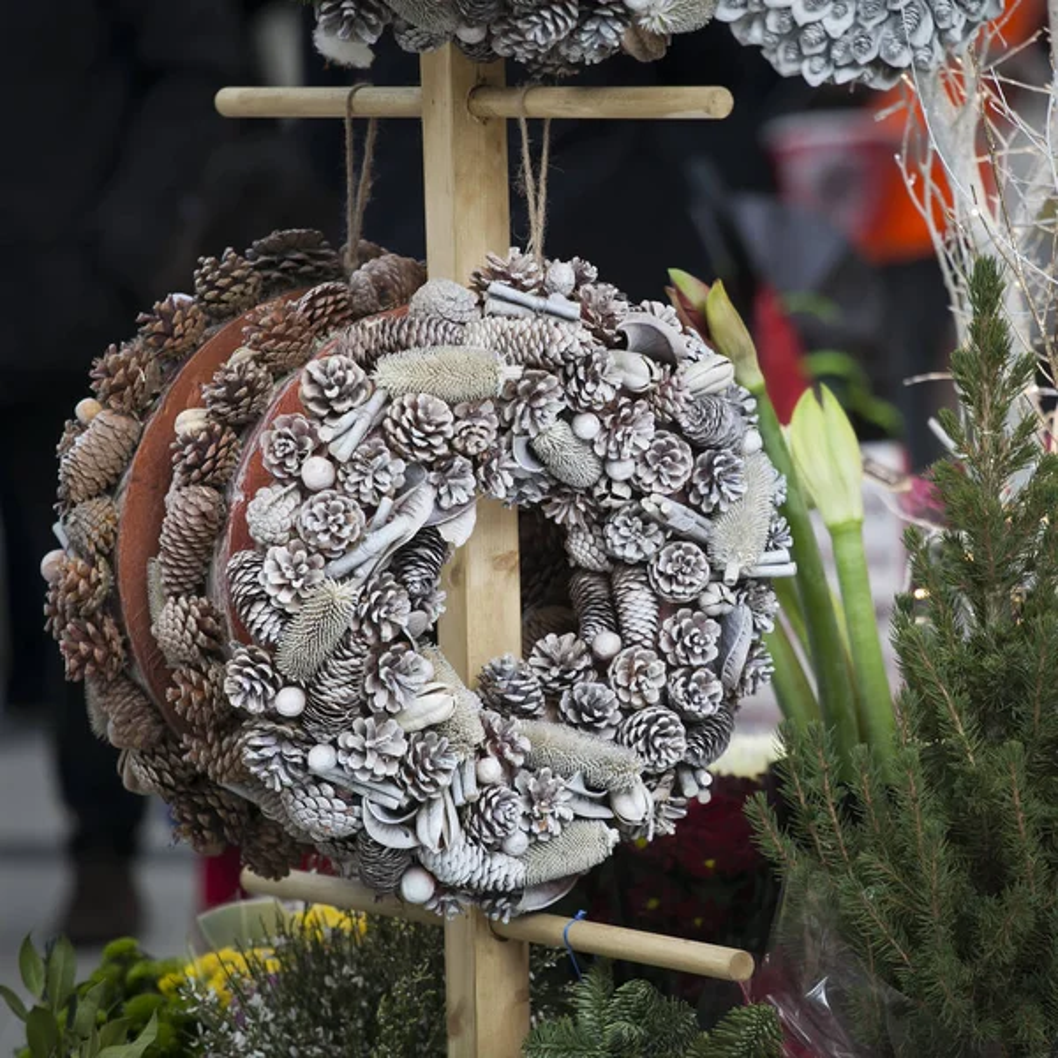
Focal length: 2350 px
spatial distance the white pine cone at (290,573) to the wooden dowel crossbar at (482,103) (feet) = 1
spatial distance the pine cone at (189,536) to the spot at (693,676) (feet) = 1
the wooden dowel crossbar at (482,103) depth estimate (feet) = 5
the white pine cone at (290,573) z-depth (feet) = 4
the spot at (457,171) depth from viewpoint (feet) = 5
